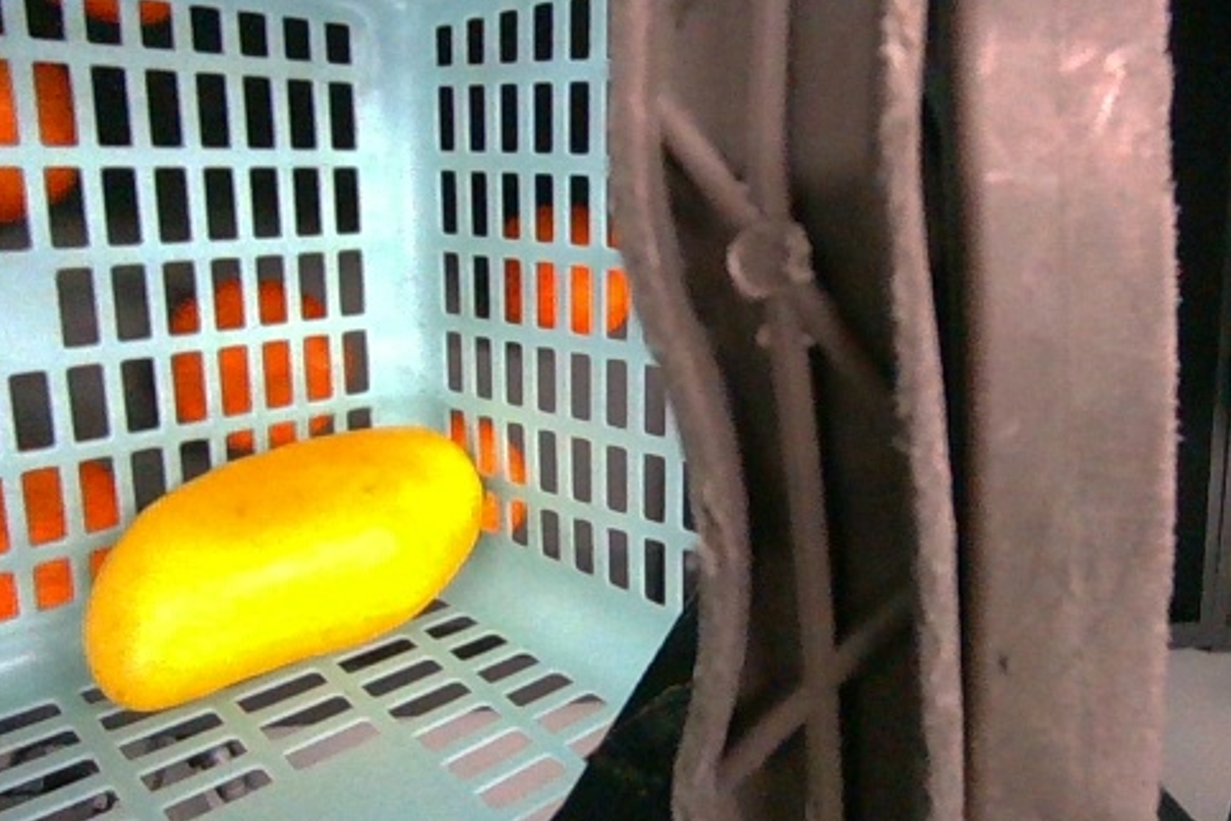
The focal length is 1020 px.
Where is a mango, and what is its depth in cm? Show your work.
Position in the image: (284, 562)
Endpoints: (248, 458), (314, 657)
Span in the image = √((314 − 248)² + (657 − 458)²) = 210 px
Physical span ≈ 6.0 cm
Depth = focal length × physical span ÷ span in the image = 1020 × 6.0 ÷ 210 = 29.1 cm
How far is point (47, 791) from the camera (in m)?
0.247
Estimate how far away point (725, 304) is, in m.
0.076
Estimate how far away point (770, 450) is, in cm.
7.6
